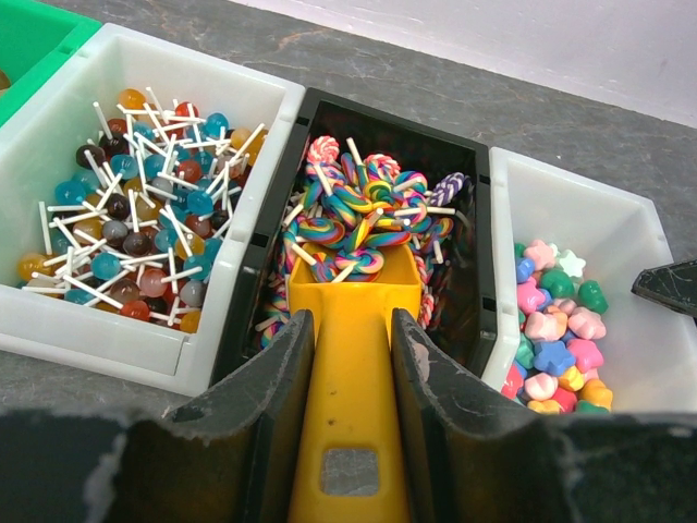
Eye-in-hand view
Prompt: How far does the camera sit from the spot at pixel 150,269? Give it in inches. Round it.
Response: 10 inches

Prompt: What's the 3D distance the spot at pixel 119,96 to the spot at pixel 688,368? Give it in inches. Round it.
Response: 14 inches

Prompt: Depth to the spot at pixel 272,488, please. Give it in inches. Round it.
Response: 3 inches

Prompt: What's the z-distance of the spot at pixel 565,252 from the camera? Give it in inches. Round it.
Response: 13 inches

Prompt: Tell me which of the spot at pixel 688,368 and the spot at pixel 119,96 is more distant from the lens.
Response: The spot at pixel 119,96

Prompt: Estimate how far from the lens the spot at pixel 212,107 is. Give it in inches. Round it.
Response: 12 inches

